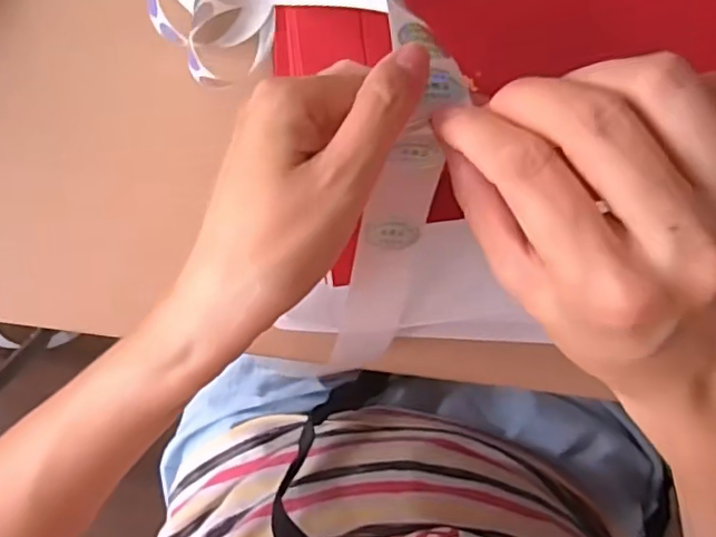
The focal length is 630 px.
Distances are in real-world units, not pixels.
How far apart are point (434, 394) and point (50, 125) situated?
0.354 m

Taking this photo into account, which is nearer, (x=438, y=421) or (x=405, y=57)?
(x=405, y=57)

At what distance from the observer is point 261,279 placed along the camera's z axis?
196mm

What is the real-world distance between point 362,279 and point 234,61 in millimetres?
142

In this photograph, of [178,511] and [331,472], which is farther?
[178,511]

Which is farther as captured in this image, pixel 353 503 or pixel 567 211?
pixel 353 503

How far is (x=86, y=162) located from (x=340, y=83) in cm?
23.5

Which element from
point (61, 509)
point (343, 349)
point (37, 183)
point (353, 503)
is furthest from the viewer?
point (353, 503)

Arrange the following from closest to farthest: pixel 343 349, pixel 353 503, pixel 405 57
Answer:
1. pixel 405 57
2. pixel 343 349
3. pixel 353 503

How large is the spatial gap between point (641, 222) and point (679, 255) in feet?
0.040

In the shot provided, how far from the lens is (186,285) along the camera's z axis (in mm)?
209

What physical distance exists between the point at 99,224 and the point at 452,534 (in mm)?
278

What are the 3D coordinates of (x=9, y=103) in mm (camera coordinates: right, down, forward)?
(-209, -99, 345)

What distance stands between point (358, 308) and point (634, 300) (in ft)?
0.415

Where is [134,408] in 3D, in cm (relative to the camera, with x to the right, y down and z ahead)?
(-8.0, 4.9, 21.2)

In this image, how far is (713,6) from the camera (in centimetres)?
28.8

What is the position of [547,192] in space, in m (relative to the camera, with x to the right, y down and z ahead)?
(0.049, -0.021, 0.186)

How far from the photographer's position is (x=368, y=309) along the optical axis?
0.942ft

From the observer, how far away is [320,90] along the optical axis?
206 mm

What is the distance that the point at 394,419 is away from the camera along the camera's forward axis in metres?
0.488

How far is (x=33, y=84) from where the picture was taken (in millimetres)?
348

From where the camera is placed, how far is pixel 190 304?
207mm

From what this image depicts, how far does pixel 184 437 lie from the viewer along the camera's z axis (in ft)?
1.662
